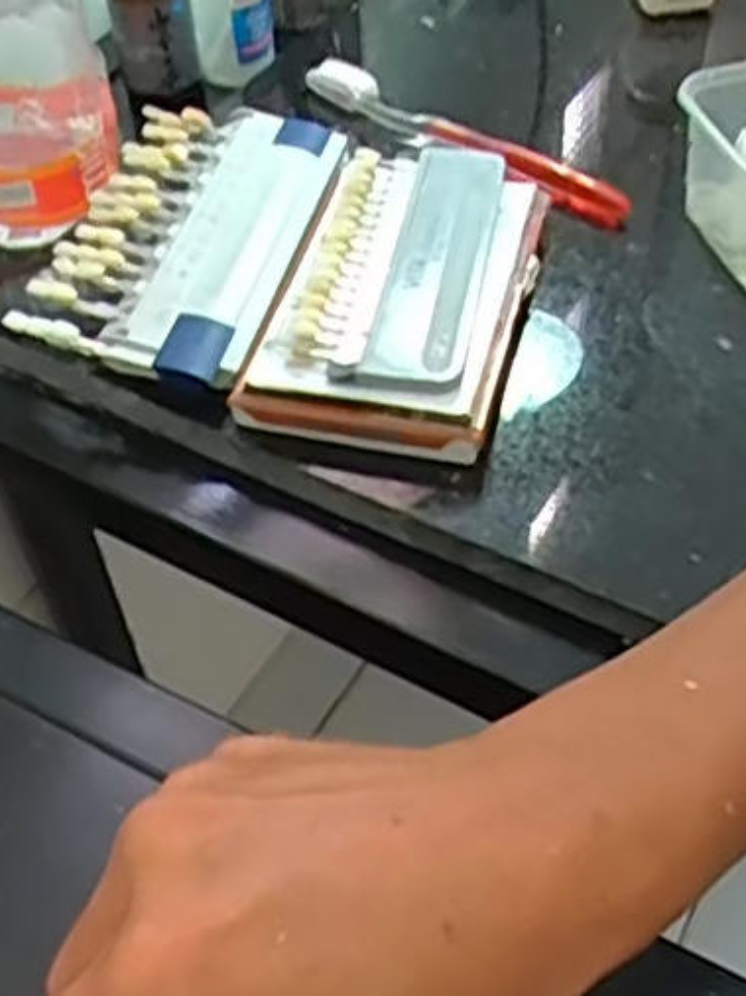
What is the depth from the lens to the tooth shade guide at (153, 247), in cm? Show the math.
Opposite edges: (245, 110), (114, 372)
Actual span across the line of sight ≈ 12.7 cm
Span in the image = √((245 - 114)² + (372 - 110)²) = 293 px
Focal length ≈ 1150 px
Depth = focal length × actual span / span in the image = 1150 × 12.7 / 293 = 49.8 cm
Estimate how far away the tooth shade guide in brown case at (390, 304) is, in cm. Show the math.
Opposite edges: (447, 145), (355, 449)
Actual span across the line of sight ≈ 12.8 cm
Span in the image = √((447 - 355)² + (449 - 145)²) = 318 px
Depth = focal length × actual span / span in the image = 1150 × 12.8 / 318 = 46.3 cm
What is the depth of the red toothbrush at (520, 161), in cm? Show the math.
Opposite edges: (309, 69), (626, 219)
Actual span across the line of sight ≈ 16.7 cm
Span in the image = √((626 - 309)² + (219 - 69)²) = 351 px
Depth = focal length × actual span / span in the image = 1150 × 16.7 / 351 = 54.7 cm
